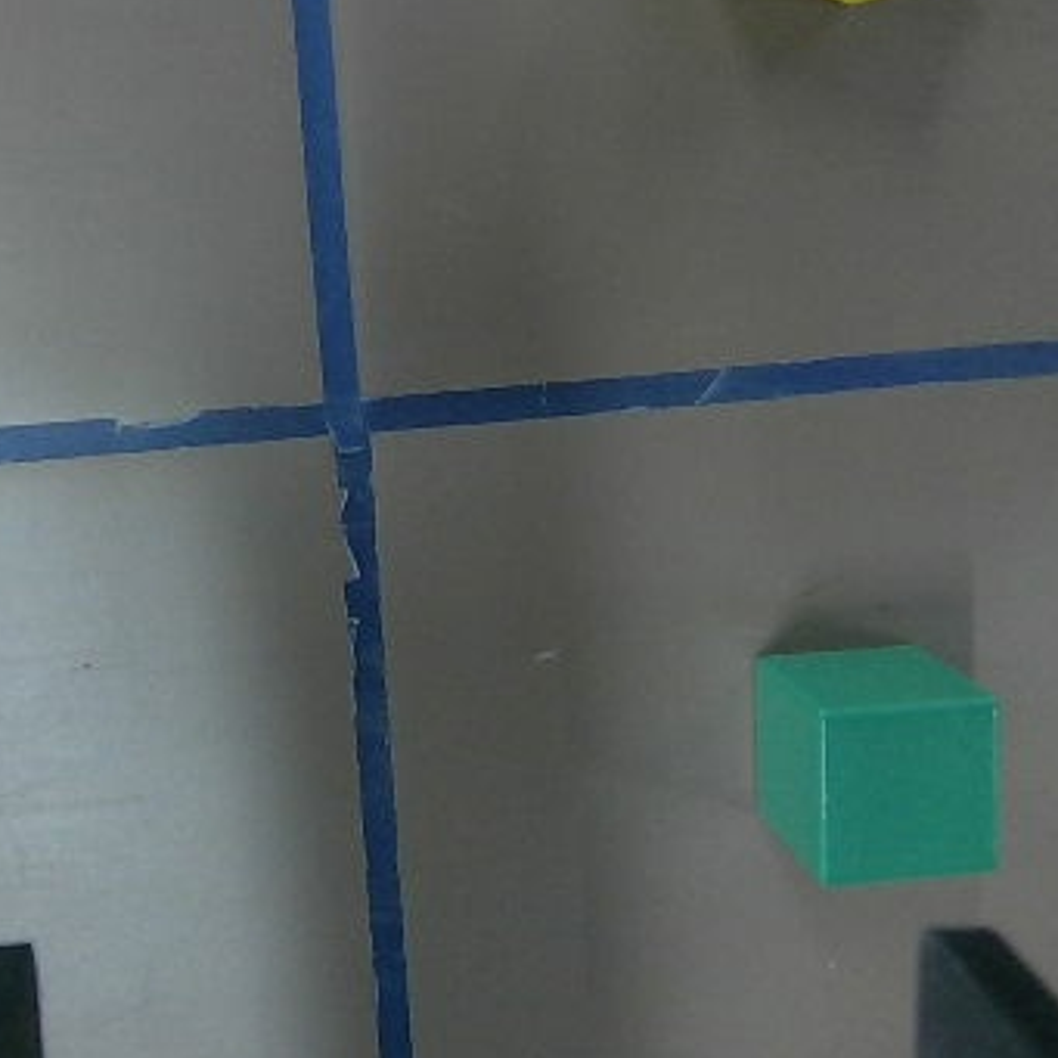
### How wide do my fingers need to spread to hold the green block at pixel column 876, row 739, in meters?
0.06 meters

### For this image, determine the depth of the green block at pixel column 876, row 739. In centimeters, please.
37 centimeters

